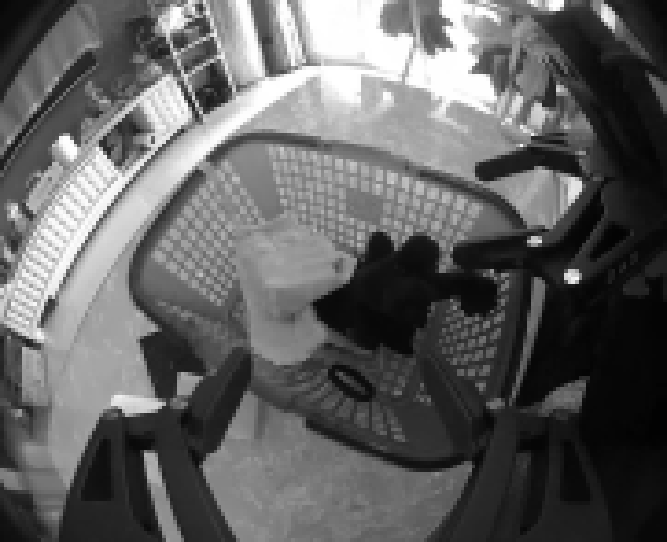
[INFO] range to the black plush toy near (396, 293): 16 cm
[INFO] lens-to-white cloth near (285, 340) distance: 20 cm
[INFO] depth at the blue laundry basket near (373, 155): 18 cm
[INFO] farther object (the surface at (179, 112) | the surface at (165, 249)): The surface at (179, 112)
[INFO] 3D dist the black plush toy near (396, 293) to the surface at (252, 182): 17 cm
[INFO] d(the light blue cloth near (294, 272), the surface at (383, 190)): 10 cm
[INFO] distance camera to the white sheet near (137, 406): 23 cm
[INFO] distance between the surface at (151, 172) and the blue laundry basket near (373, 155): 149 cm
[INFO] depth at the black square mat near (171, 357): 25 cm
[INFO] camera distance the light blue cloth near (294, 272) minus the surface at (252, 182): -3 cm
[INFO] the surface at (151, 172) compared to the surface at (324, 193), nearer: The surface at (324, 193)
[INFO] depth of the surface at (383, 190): 20 cm
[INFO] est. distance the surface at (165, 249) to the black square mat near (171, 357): 15 cm
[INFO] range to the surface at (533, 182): 34 cm
